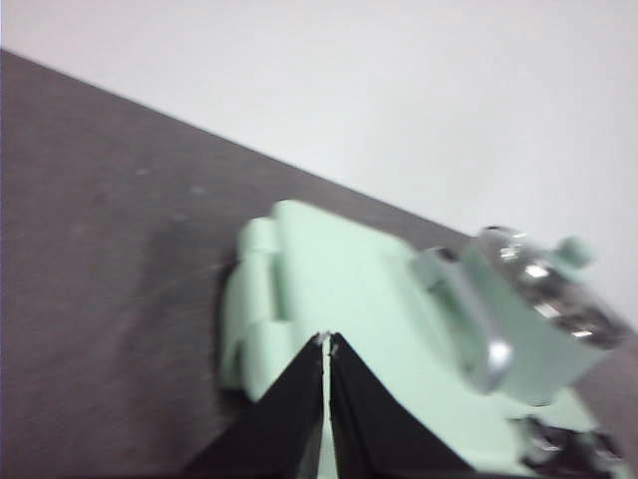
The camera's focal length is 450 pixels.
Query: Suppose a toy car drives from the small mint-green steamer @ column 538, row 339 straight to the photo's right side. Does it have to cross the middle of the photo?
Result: no
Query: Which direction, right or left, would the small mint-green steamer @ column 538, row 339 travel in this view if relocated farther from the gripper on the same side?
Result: right
